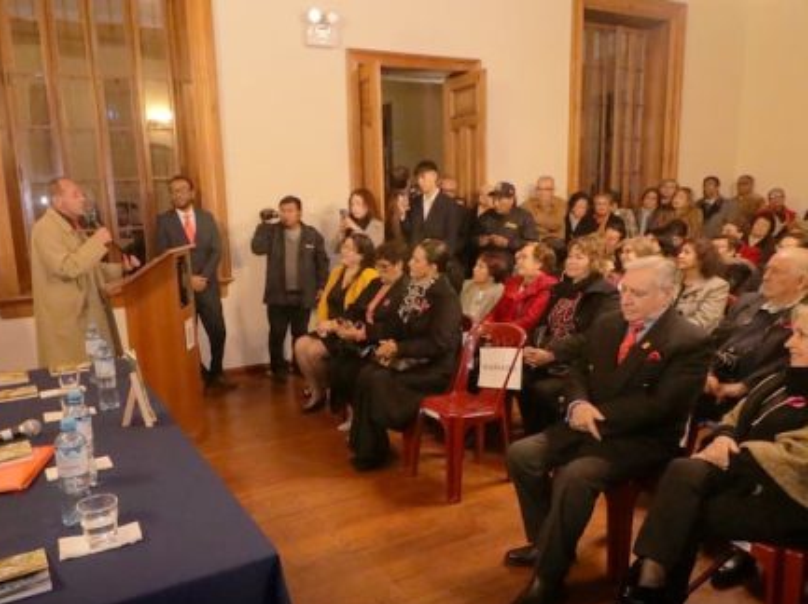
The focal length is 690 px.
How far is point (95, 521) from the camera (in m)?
1.42
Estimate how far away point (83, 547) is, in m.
1.39
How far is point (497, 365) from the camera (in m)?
3.11
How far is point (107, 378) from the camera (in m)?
2.52
